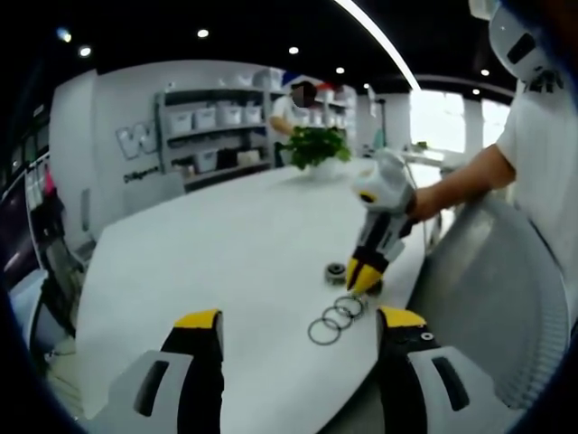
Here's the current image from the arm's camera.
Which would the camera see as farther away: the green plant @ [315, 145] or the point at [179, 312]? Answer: The green plant @ [315, 145]
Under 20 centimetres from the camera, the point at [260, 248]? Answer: No
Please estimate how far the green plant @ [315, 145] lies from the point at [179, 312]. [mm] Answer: 867 millimetres
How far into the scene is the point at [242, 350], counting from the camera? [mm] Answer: 207 millimetres
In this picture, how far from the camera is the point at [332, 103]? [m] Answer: 3.232 metres
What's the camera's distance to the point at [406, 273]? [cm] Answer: 31.2 centimetres
